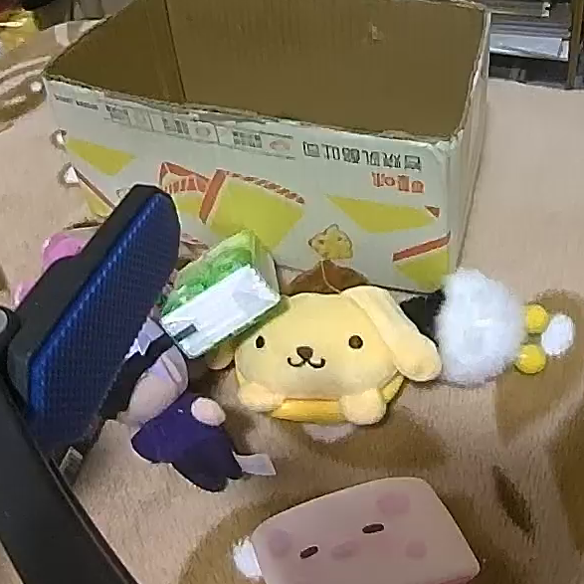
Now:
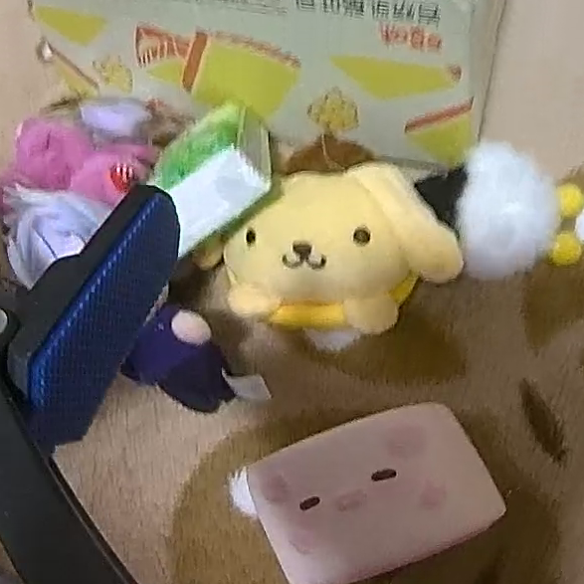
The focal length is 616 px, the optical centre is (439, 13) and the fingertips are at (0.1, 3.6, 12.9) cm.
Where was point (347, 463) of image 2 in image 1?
[342, 520]
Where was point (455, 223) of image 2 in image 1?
[434, 335]
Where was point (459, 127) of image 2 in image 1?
[438, 257]
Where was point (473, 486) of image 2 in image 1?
[452, 545]
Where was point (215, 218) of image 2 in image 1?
[230, 324]
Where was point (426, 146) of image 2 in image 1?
[410, 274]
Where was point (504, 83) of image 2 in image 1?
[480, 221]
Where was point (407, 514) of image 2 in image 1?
[394, 562]
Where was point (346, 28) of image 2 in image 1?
[344, 173]
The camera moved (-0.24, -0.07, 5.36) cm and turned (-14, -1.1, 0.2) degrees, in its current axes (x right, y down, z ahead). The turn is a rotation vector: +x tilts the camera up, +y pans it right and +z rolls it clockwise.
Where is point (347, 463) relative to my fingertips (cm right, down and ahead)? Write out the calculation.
In image 1: (342, 520)
Lens distortion: too large to triangulate
Depth ≈ 15.2 cm
Right of the camera ≈ -2.8 cm
Down from the camera ≈ 14.0 cm
Offset = (right, down, depth) - fingertips = (-2.8, 14.0, 15.2) - (0.1, 3.6, 12.9) = (-2.9, 10.4, 2.3) cm
If I closed now, would that point be between the fingertips? no
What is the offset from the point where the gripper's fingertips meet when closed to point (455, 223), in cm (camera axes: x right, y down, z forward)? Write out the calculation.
In image 1: (434, 335)
Lens distortion: too large to triangulate
Depth ≈ 23.4 cm
Right of the camera ≈ 0.6 cm
Down from the camera ≈ 8.3 cm
Offset = (right, down, depth) - fingertips = (0.6, 8.3, 23.4) - (0.1, 3.6, 12.9) = (0.5, 4.7, 10.5) cm
If I closed now, would that point be between the fingertips? no
